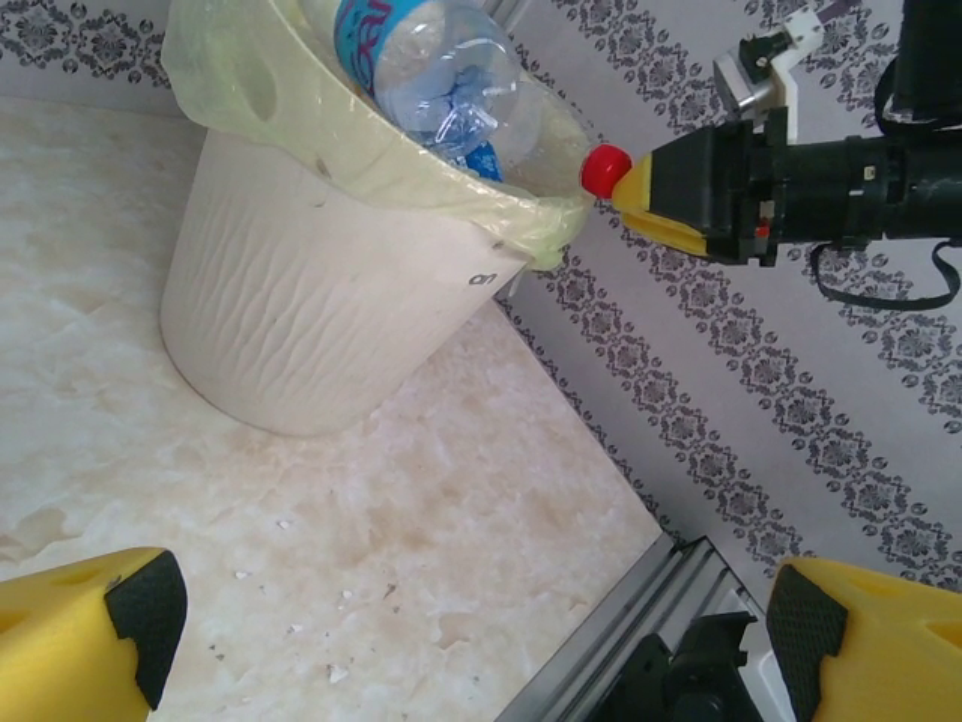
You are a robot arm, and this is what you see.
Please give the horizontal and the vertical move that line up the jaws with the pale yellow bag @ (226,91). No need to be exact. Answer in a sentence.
To center the pale yellow bag @ (226,91) on the tool axis, the gripper moves 5in left and 3in up.
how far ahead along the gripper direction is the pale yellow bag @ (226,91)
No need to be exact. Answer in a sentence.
The approach-axis offset between the TCP and the pale yellow bag @ (226,91) is 11in.
